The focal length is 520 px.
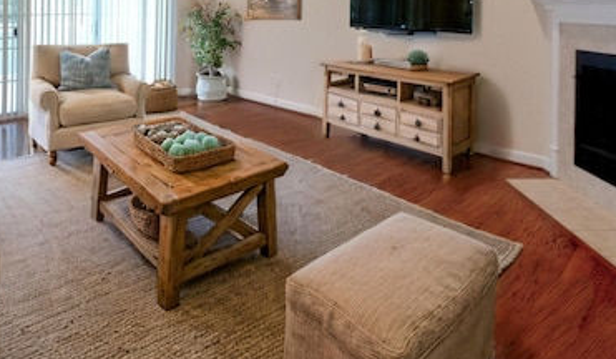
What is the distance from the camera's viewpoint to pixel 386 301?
1.46 meters

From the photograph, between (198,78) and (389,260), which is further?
(198,78)

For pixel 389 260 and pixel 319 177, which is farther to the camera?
pixel 319 177

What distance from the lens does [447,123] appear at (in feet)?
13.2

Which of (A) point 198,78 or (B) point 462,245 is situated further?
(A) point 198,78

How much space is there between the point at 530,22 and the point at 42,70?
13.2 feet

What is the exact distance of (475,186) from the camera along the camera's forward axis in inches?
149

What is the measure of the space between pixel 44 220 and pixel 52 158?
1.16 meters

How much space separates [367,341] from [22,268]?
182 centimetres

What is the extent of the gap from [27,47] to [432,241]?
17.3ft

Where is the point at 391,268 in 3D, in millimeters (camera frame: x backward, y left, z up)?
(-1614, -247, -263)

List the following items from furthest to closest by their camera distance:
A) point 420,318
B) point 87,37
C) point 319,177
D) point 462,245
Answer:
point 87,37
point 319,177
point 462,245
point 420,318

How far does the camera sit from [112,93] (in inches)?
168

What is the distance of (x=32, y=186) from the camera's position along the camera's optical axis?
3489 millimetres

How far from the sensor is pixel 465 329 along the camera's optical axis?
1616 millimetres

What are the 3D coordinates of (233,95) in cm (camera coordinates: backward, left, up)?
(-712, 104, 116)

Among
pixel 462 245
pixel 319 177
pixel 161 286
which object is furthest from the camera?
pixel 319 177

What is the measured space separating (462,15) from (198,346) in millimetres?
3479

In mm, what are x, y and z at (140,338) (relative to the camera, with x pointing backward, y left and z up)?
(-1993, 634, -592)

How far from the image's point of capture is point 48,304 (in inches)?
85.5

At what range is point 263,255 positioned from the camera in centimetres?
266

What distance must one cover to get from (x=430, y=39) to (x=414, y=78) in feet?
2.37

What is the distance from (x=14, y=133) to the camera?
4919 millimetres
